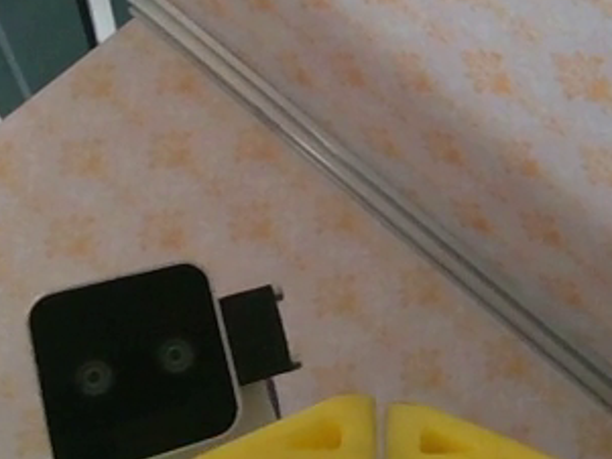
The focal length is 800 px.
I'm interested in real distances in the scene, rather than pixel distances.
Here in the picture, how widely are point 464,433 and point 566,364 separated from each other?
0.81 meters

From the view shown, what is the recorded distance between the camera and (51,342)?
0.618 feet

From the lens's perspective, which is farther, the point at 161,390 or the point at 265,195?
the point at 265,195

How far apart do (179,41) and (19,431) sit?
1.437 ft

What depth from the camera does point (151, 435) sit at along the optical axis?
0.19 meters

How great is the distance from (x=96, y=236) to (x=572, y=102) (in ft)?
1.69

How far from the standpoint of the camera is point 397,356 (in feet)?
2.78

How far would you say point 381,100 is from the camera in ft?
2.52

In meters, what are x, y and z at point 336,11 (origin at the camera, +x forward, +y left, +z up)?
(0.704, -0.028, 0.197)

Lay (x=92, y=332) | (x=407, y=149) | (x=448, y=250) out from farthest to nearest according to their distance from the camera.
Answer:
(x=448, y=250), (x=407, y=149), (x=92, y=332)

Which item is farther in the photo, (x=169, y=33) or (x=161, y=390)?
(x=169, y=33)

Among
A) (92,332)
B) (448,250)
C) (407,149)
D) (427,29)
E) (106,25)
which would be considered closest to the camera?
(92,332)

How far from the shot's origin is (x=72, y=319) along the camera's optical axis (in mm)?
190

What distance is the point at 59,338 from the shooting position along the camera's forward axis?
0.618 ft

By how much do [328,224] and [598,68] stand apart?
0.41m

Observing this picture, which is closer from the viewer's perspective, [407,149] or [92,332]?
[92,332]

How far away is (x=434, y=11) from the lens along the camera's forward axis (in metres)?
0.61

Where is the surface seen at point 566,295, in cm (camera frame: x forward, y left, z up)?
(79.8, -26.5, -6.7)

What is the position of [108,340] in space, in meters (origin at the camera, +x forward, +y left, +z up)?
(0.190, 0.044, -0.025)

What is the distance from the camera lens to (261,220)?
34.76 inches

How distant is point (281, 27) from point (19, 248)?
0.35 m

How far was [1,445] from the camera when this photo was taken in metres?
0.79

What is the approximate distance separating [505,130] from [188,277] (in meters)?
0.52
